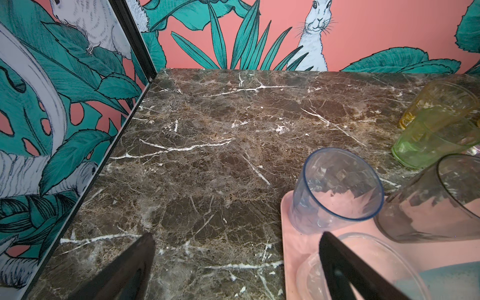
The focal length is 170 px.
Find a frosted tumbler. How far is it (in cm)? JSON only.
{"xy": [432, 210], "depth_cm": 19.9}
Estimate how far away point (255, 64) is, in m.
0.565
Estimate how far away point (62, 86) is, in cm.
34.2
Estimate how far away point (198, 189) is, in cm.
34.1
